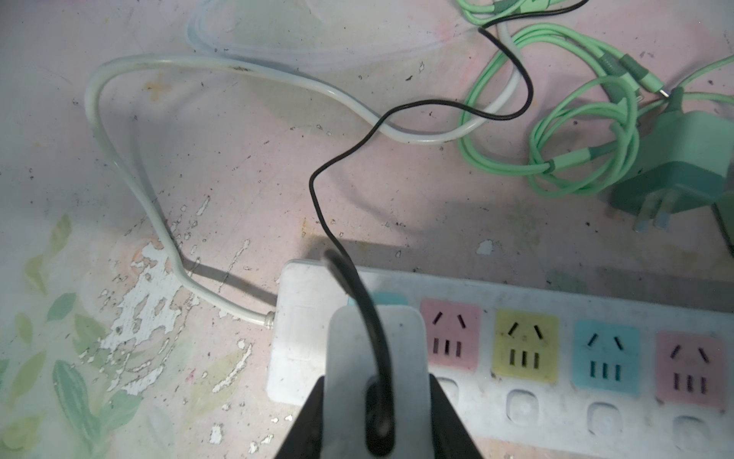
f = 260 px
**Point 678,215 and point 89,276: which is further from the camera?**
point 89,276

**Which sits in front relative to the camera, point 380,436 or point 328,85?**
point 380,436

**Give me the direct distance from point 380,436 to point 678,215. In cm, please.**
about 23.6 cm

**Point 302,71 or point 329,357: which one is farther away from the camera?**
point 302,71

